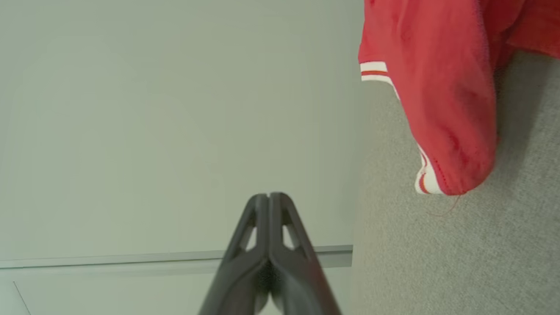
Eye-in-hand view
Prompt: distance between the spot at pixel (75, 280) and the garment seen at (449, 22)? Roughly is fine.
Response: roughly 103cm

Prompt: distance between the spot at pixel (335, 10) and the spot at pixel (6, 41)? Roughly is fine.
Response: roughly 62cm

Prompt: distance between the spot at pixel (81, 29) and the spot at pixel (94, 205)? Roughly is fine.
Response: roughly 39cm

Prompt: distance between the spot at pixel (433, 146) and the spot at pixel (309, 31)? Roughly is fine.
Response: roughly 57cm

Prompt: What's the distance to the garment seen at (449, 22) from the camera position? Roughly is fine.
Response: roughly 14cm

Prompt: Give me the range from the camera to the spot at pixel (309, 31). Roughly is fine.
Response: roughly 70cm

Prompt: Estimate the distance between the camera and the spot at pixel (433, 146). Roughly is fine.
Response: roughly 18cm

